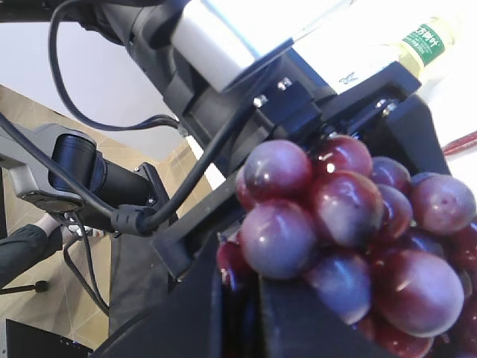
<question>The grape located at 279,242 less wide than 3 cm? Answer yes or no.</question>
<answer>yes</answer>
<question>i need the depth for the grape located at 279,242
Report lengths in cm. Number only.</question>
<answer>7.8</answer>
